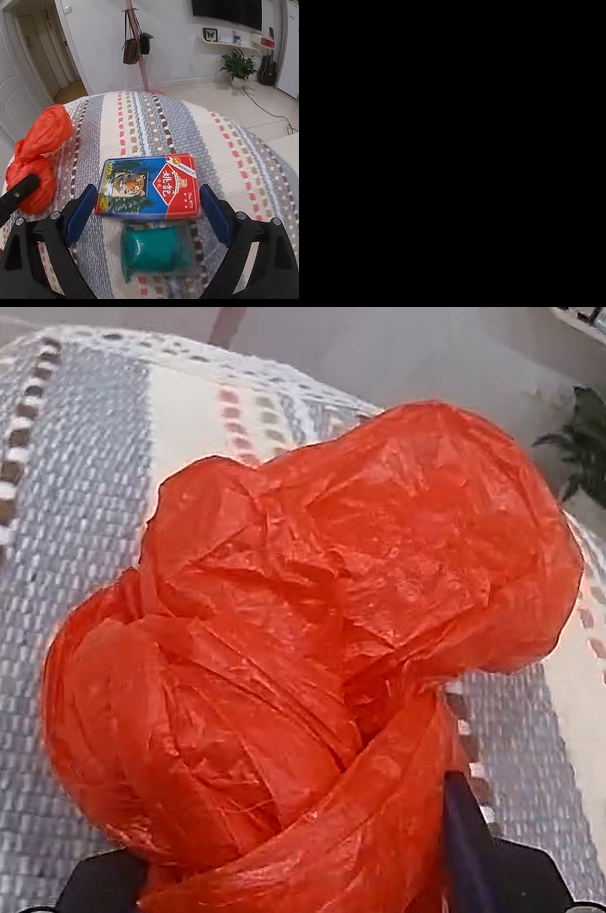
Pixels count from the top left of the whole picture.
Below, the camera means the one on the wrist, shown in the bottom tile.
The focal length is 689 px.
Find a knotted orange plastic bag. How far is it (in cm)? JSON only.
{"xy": [318, 692], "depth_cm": 10.7}
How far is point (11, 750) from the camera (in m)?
0.132
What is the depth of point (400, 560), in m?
0.126
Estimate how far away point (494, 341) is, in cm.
171.4
